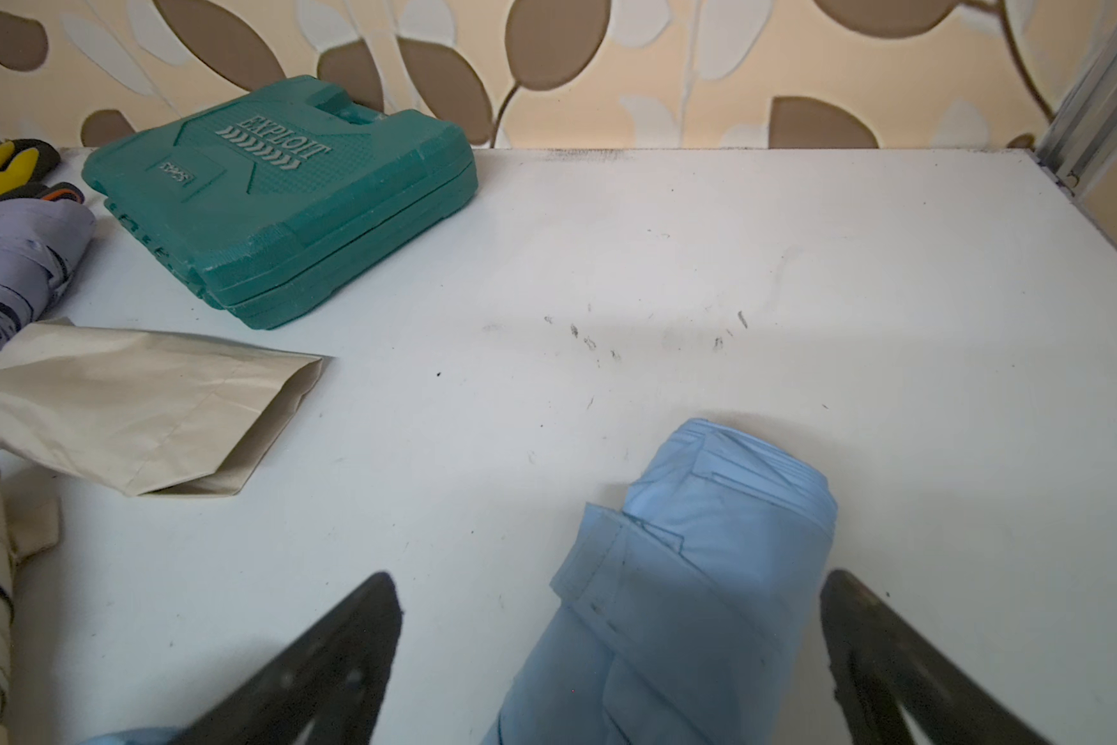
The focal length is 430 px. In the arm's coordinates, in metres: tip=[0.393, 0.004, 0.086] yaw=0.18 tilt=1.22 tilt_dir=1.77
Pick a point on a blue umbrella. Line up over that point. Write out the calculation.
Blue umbrella: pixel (699, 577)
Going straight down, the gripper lands at: (616, 637)
Offset right in the picture ≈ 0.025 m
Offset up in the picture ≈ 0.015 m
Picture right, in the arm's axes = (cos(yaw), sin(yaw)) = (cos(0.18), sin(0.18)) = (0.984, 0.179)
Picture up, in the arm's axes = (-sin(yaw), cos(yaw)) = (-0.179, 0.984)
Move = offset right × picture right + offset up × picture up = 0.025 × (0.984, 0.179) + 0.015 × (-0.179, 0.984) = (0.022, 0.019) m
New position = tip + move = (0.393, 0.004) + (0.022, 0.019) = (0.415, 0.023) m
Length of the move = √(0.022² + 0.019²) = 0.029 m
Already lined up (within 0.02 m)? 0.029 ≥ 0.02, so no
